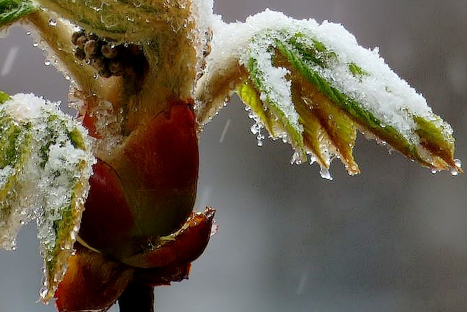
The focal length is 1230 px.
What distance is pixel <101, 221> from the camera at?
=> about 21.9 centimetres
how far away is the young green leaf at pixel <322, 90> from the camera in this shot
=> about 22.5 centimetres
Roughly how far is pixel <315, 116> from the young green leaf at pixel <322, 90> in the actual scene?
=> about 0.9 centimetres
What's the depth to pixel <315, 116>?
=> about 23.3 centimetres
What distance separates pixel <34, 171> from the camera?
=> about 21.2 centimetres
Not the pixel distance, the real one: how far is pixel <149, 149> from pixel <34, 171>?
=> about 2.2 centimetres
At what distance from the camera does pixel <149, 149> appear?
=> about 22.0 centimetres
